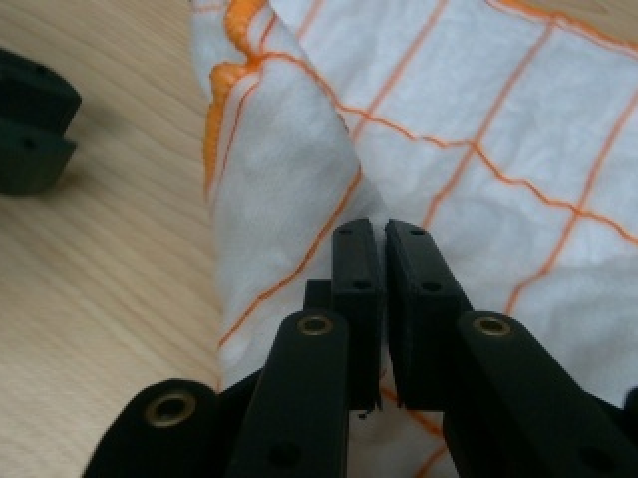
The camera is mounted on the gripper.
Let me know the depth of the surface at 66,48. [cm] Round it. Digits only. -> 18
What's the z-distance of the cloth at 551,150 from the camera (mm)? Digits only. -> 159
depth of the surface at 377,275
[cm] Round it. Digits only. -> 8
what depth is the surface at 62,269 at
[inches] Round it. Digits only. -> 5
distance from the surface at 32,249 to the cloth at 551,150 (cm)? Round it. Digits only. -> 18
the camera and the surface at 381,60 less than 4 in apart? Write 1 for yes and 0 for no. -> 0
